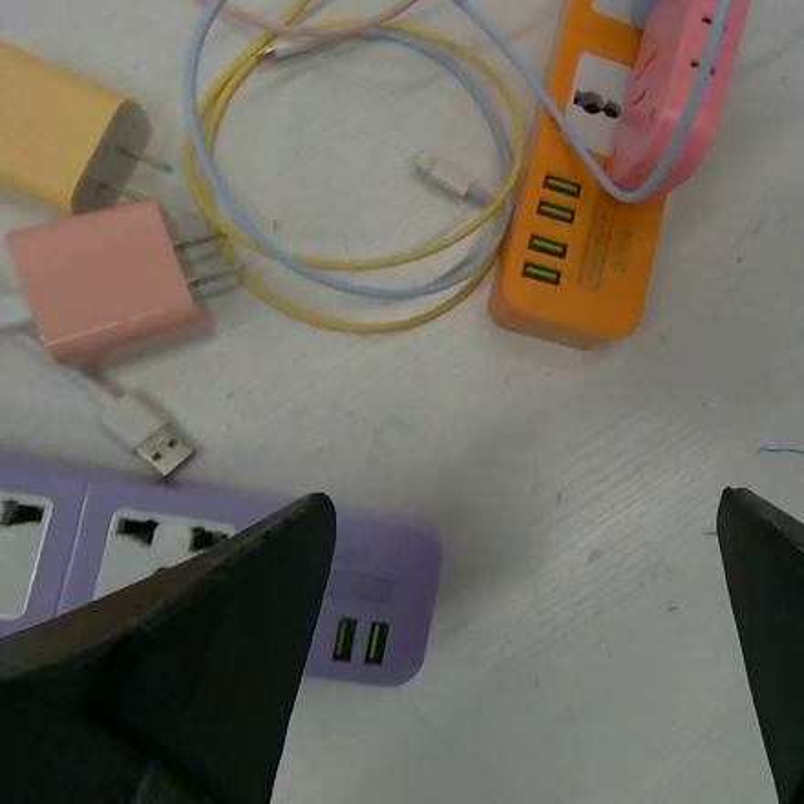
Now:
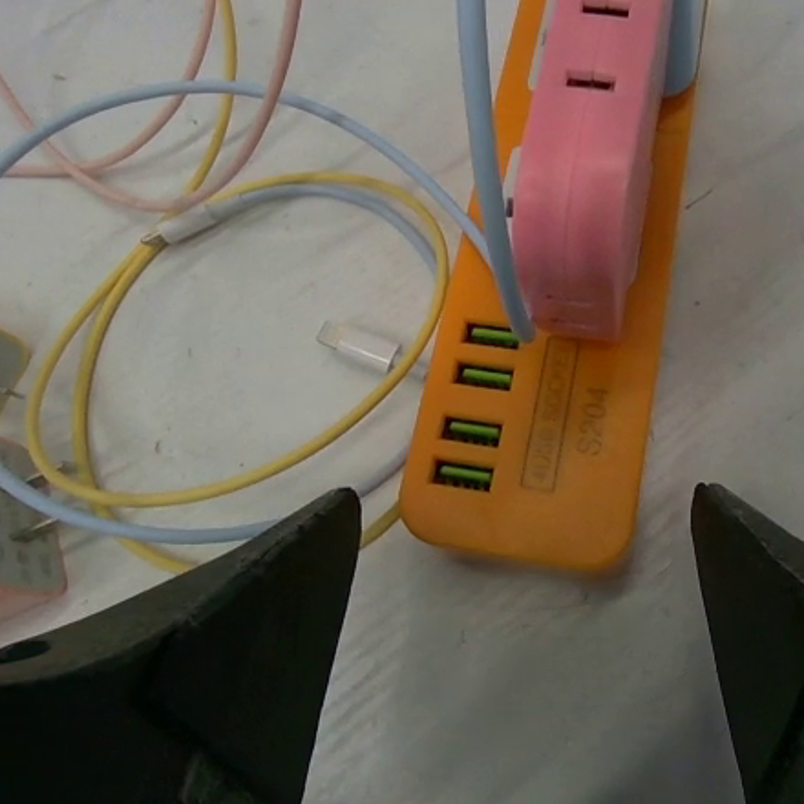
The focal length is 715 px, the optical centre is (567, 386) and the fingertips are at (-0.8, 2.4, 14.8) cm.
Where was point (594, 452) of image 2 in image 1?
[622, 269]
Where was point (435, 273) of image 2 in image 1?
[497, 126]
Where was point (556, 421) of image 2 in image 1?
[601, 247]
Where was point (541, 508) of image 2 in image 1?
[589, 299]
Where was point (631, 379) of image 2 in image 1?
[645, 227]
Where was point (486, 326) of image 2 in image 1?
[558, 178]
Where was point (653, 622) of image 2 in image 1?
[627, 376]
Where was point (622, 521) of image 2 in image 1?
[635, 313]
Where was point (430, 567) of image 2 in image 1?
[487, 331]
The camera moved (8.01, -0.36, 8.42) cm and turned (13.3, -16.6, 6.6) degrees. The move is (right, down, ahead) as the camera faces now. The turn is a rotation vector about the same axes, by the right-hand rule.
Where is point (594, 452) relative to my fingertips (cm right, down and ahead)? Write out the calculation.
Match in image 1: (622, 269)
Lens distortion: small
Corrected for the turn = (622, 269) rotated by (-13.3, 16.6, -6.6) degrees = (835, 416)
Shift in x = 835 - 594 = 241 px
Pixels from centre = 835 - 567 = 268 px
Depth = (focal length * move right - pixels from centre * move ahead) / shift = (715 * 8.01 - 268 * 8.42) / 241 = (5727.15 - 2256.56) / 241 = 3470.59 / 241 = 14.4 cm
Right of the camera = (x - centre x) * depth / focal length = (594 - 567) * 14.4 / 715 = 0.5 cm
Down from the camera = (y - centre y) * depth / focal length = (452 - 386) * 14.4 / 715 = 1.3 cm
From the fingertips = (right, down, depth) - fingertips = (0.5, 1.3, 14.4) - (-0.8, 2.4, 14.8) = (1.3, -1.1, -0.4) cm
Between the fingers? maybe
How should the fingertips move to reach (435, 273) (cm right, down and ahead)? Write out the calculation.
Match in image 1: (497, 126)
Lens distortion: small
Corrected for the turn = (497, 126) rotated by (-13.3, 16.6, -6.6) degrees = (686, 299)
Shift in x = 686 - 435 = 251 px
Pixels from centre = 686 - 567 = 119 px
Depth = (focal length * move right - pixels from centre * move ahead) / shift = (715 * 8.01 - 119 * 8.42) / 251 = (5727.15 - 1001.98) / 251 = 4725.17 / 251 = 18.8 cm
Right of the camera = (x - centre x) * depth / focal length = (435 - 567) * 18.8 / 715 = -3.5 cm
Down from the camera = (y - centre y) * depth / focal length = (273 - 386) * 18.8 / 715 = -3.0 cm
From the fingertips = (right, down, depth) - fingertips = (-3.5, -3.0, 18.8) - (-0.8, 2.4, 14.8) = (-2.7, -5.4, 4.0) cm
Between the fingers? no
